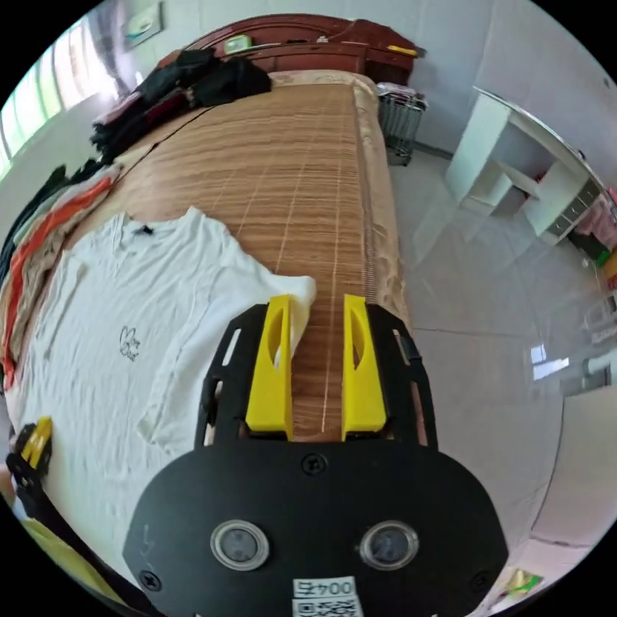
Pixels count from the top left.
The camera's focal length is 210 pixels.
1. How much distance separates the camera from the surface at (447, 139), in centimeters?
I'd estimate 118.7 centimeters.
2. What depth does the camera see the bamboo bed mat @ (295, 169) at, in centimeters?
Somewhere near 32.4 centimeters.
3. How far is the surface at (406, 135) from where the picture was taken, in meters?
Roughly 1.104 meters.
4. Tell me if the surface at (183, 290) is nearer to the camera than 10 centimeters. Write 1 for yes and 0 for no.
0
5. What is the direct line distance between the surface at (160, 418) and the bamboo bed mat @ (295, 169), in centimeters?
approx 41.4 centimeters
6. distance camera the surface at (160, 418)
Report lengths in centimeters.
Its depth is about 15.8 centimeters.
